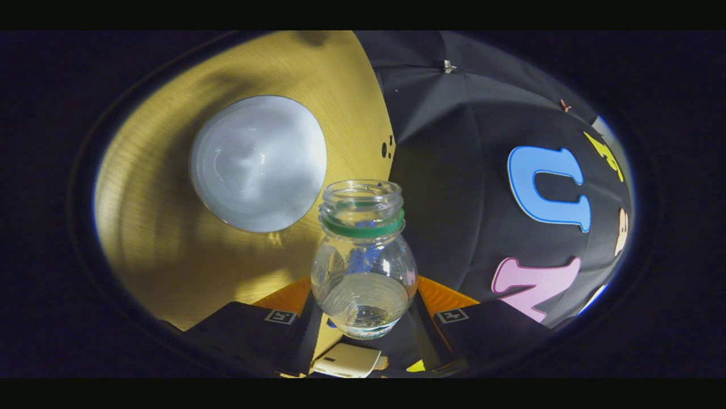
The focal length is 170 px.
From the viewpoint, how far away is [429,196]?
0.454 m

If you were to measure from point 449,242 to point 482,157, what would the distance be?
305 mm

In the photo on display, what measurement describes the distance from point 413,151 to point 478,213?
316 millimetres

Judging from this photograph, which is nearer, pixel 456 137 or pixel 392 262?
pixel 392 262

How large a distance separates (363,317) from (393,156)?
58.7 cm

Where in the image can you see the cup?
[258, 163]

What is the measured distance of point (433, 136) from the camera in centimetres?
48.6

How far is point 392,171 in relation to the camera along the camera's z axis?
1.824ft

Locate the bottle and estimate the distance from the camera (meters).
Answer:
(363, 258), 0.086 meters

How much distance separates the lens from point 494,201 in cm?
34.3

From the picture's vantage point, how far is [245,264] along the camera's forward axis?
116 mm

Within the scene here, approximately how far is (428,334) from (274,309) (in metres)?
0.085

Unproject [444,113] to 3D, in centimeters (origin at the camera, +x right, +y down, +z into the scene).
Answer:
(29.5, -43.3, 44.7)

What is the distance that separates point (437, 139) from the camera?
1.564 ft

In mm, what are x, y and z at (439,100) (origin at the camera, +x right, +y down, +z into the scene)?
(276, -485, 418)

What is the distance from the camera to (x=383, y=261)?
0.290 ft

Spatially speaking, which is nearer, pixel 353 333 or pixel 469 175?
pixel 353 333

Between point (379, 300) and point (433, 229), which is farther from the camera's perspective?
point (433, 229)

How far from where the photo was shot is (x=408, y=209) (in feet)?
1.577
